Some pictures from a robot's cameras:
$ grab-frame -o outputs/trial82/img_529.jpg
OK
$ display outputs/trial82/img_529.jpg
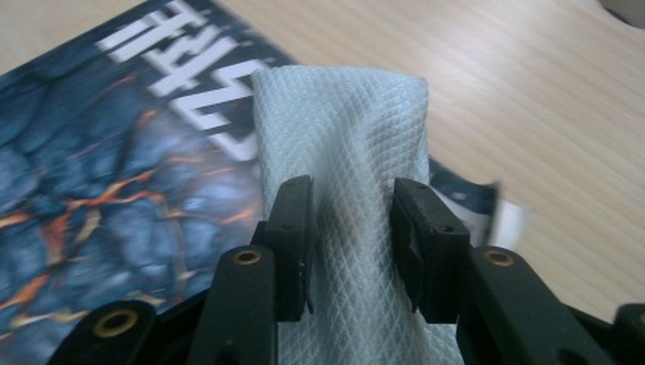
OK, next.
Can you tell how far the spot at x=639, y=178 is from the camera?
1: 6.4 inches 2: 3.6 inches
1
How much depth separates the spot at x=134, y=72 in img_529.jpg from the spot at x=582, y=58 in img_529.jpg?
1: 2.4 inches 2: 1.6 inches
1
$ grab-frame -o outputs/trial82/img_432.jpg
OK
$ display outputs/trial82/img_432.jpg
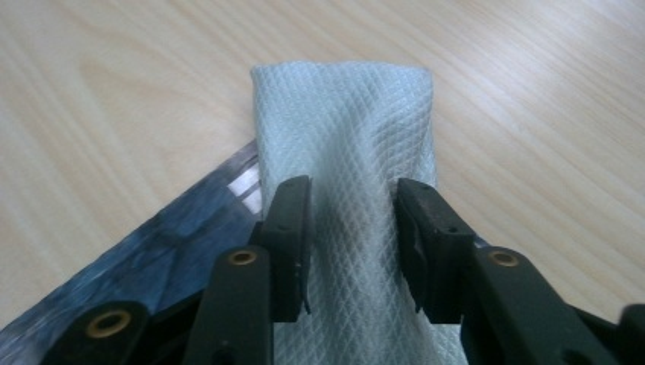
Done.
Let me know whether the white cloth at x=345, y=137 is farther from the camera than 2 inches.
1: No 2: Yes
2
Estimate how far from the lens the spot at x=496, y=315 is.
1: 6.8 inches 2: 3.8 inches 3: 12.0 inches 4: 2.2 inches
4
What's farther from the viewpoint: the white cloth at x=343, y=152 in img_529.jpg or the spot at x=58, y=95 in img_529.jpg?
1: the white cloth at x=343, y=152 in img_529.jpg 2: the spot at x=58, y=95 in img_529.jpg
2
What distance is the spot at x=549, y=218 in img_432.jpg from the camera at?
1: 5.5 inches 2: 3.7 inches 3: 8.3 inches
1
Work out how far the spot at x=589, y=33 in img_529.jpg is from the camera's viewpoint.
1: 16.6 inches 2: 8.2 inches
2
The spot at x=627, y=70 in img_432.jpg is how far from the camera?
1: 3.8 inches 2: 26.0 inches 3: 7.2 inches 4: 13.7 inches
3
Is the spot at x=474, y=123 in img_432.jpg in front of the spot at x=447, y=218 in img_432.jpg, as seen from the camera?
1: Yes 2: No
2
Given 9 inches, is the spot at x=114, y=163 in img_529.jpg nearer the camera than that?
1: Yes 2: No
1
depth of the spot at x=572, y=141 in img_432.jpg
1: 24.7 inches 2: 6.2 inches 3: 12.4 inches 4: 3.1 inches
2
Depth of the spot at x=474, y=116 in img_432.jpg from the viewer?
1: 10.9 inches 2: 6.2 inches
2
